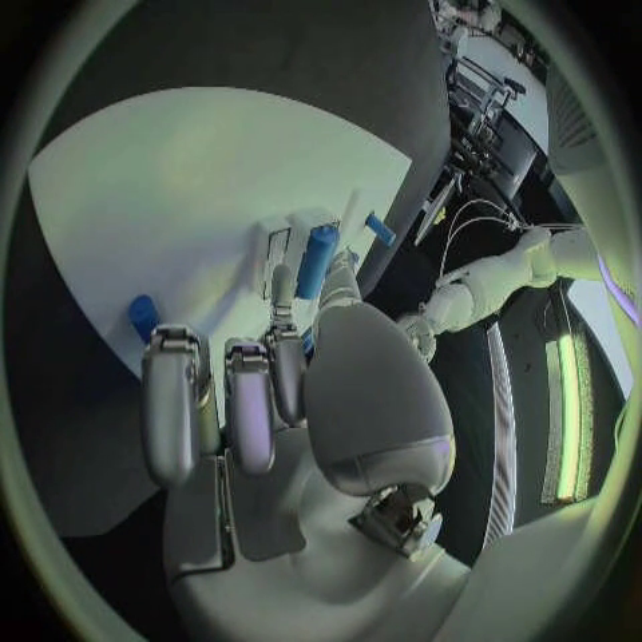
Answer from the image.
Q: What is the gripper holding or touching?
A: a white block with a blue cylinder
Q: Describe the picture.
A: A fisheye view from a robot's wrist shows its grey fingered hand reaching over a white table with blue cylinders and pale blocks, with another robot arm and equipment to the right.
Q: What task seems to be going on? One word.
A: Manipulation
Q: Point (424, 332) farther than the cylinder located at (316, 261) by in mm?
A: 219 millimetres.
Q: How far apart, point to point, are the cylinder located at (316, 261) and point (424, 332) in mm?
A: 334 millimetres.
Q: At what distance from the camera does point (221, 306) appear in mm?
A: 132 millimetres.
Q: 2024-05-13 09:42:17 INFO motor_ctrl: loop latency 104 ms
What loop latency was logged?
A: 104 ms
